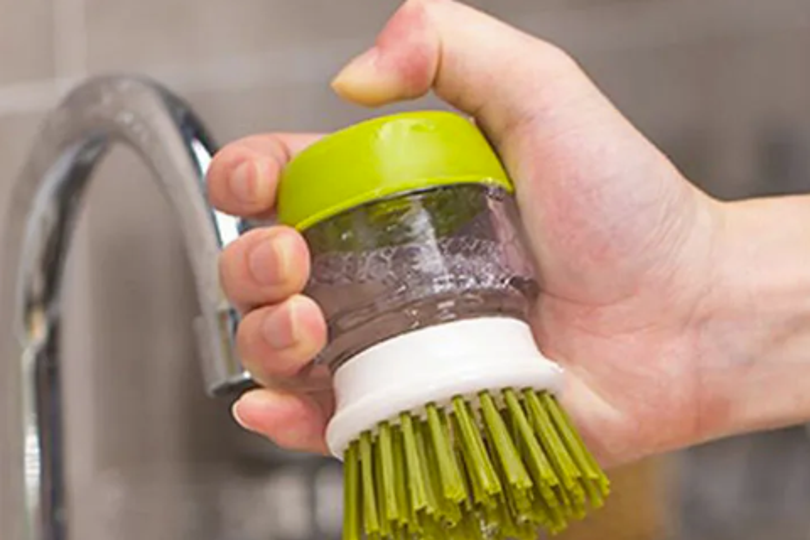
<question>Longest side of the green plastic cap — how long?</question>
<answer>4.9 cm</answer>
